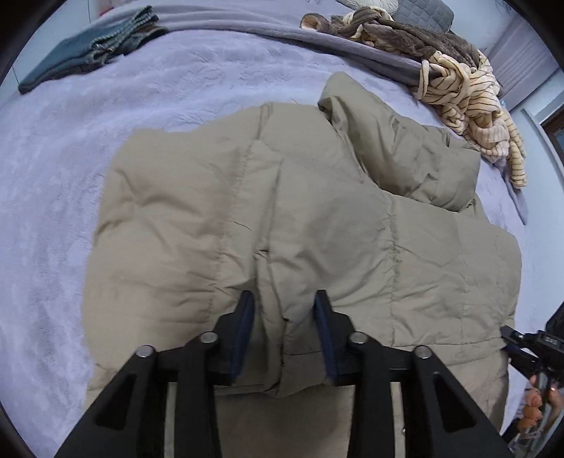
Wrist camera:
(1) depth from camera for the point at (163, 360)
(Unit: mm)
Solution: approx. 65 millimetres
(2) What is the depth value of the point at (358, 291)? (Unit: mm)
Solution: approx. 139 millimetres
(3) Give the range difference of the point at (379, 187) relative to the point at (329, 287). (Unit: mm)
Solution: approx. 65 millimetres
(4) If I'm looking through this camera, how far away is the point at (236, 243)? (Unit: mm)
Solution: approx. 127 millimetres
(5) Does the point at (332, 137) lie beyond 400 millimetres of the camera? True or false?
Solution: false
